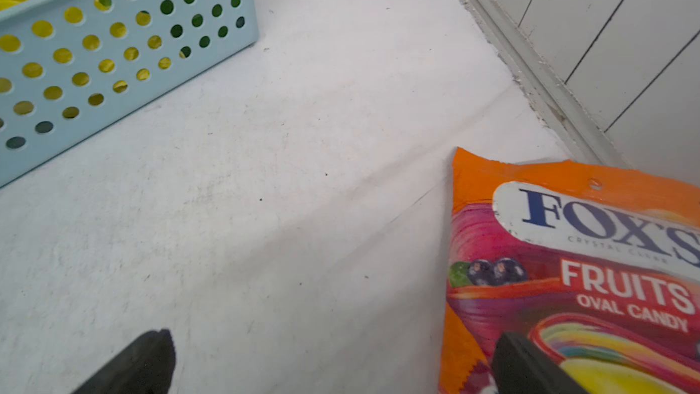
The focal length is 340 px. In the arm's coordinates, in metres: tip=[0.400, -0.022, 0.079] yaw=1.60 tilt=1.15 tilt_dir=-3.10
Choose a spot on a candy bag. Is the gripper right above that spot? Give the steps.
Candy bag: at (619, 273)
Where the gripper would land: (334, 384)
Error right in the image: about 0.119 m
Error up in the image: about 0.035 m
Image right, in the arm's axes = (cos(yaw), sin(yaw)) = (cos(1.60), sin(1.60)) = (-0.029, 1.000)
Image up, in the arm's axes = (-sin(yaw), cos(yaw)) = (-1.000, -0.029)
Move = error right * image right + error up * image up = 0.119 * (-0.029, 1.000) + 0.035 * (-1.000, -0.029) = (-0.038, 0.118) m
New position = tip + move = (0.400, -0.022) + (-0.038, 0.118) = (0.362, 0.096) m
Distance to move = sqrt((-0.038)^2 + 0.118^2) = 0.124 m
Lined up (within 0.02 m)? 0.124 >= 0.02, so no
